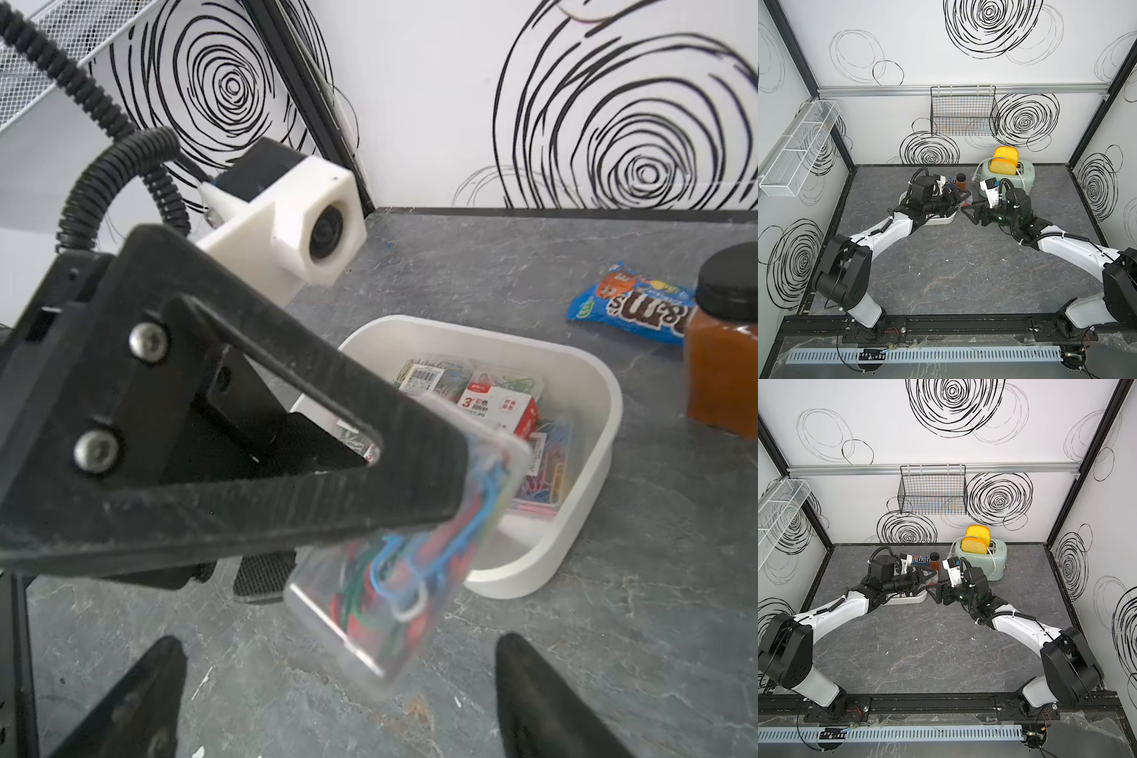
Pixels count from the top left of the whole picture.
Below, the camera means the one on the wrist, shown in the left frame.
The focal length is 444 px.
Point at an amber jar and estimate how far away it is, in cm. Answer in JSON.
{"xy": [746, 350], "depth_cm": 22.6}
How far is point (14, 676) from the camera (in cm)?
46.8
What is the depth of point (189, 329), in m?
0.10
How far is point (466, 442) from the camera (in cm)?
8.8
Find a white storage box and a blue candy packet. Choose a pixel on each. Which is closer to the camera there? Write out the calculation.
White storage box: pixel (605, 413), depth: about 27.4 cm
Blue candy packet: pixel (633, 309), depth: about 34.3 cm
Depths: 27.4 < 34.3
Answer: white storage box
